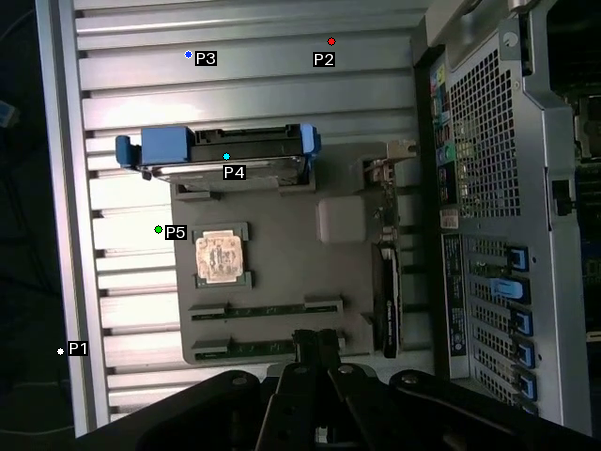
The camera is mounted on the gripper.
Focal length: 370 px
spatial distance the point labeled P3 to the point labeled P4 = 8.3in
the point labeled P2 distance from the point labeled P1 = 51.2in
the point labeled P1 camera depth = 47.1in
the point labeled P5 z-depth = 14.5in
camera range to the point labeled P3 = 14.4in
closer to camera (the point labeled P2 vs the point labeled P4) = the point labeled P4
